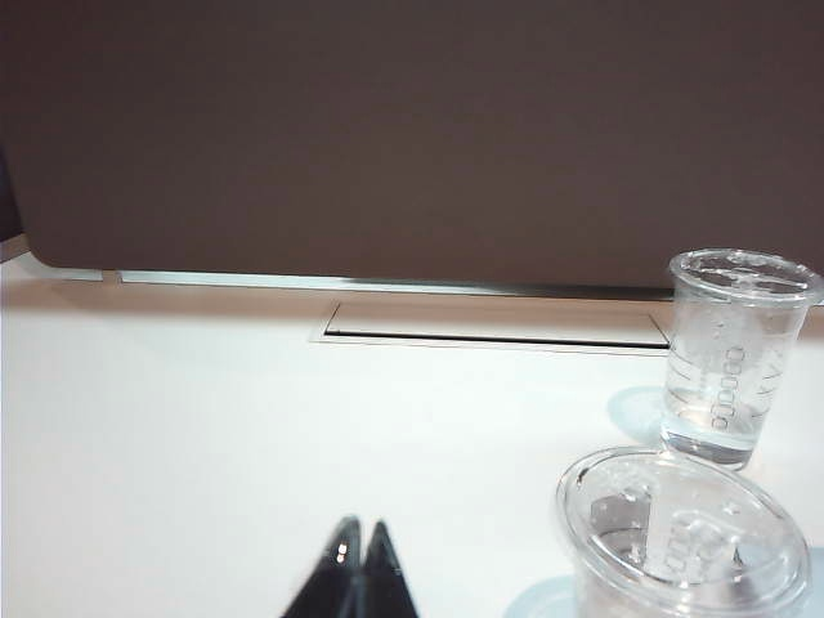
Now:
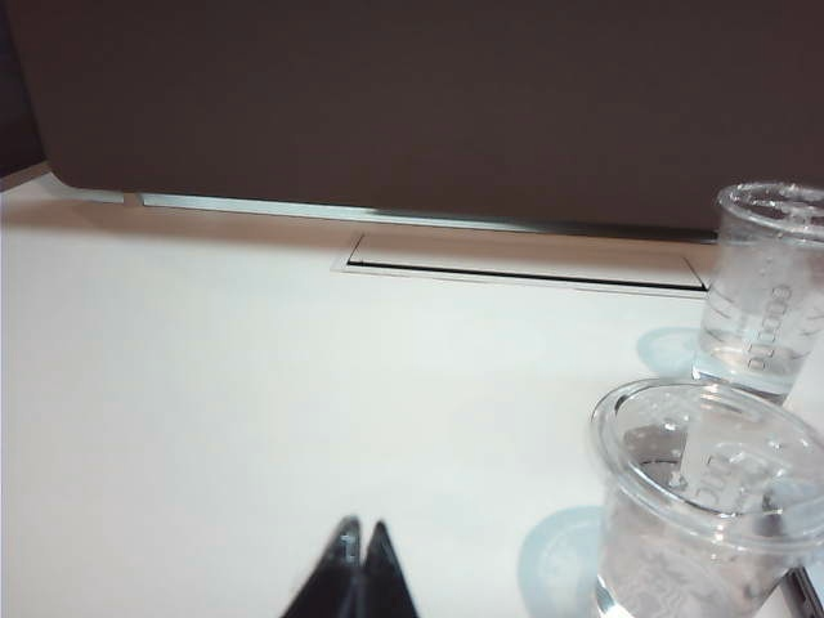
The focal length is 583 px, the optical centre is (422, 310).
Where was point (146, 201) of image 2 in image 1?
[124, 278]
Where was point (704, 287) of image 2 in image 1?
[669, 345]
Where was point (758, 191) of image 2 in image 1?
[708, 257]
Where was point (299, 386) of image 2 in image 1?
[277, 463]
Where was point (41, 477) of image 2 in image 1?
[17, 569]
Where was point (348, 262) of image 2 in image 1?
[325, 332]
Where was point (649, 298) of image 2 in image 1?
[618, 357]
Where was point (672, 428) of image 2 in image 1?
[632, 498]
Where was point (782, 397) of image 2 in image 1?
[747, 453]
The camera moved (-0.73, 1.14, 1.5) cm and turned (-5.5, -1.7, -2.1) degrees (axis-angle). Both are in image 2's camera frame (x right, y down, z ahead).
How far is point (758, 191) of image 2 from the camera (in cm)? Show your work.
In image 1: (708, 257)
Lens distortion: small
With the camera's turn undone = (708, 257) rotated by (5.5, 1.7, 2.1) degrees = (736, 210)
Shift in x = 736 - 758 = -22 px
Pixels from centre = 736 - 422 = 314 px
Depth = (focal length * move right - pixels from centre * move ahead) / shift = (583 * (-0.73) - 314 * 1.5) / (-22) = (-425.59 - 471) / (-22) = -896.59 / (-22) = 40.8 cm
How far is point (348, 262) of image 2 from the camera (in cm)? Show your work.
In image 1: (325, 332)
Lens distortion: small
With the camera's turn undone = (325, 332) rotated by (5.5, 1.7, 2.1) degrees = (343, 273)
Shift in y = 273 - 262 = 11 px
Pixels from centre = 273 - 310 = -37 px
Depth = (focal length * move down - pixels from centre * move ahead) / shift = (583 * 1.14 - (-37) * 1.5) / 11 = (664.62 - (-55.5)) / 11 = 720.12 / 11 = 65.5 cm
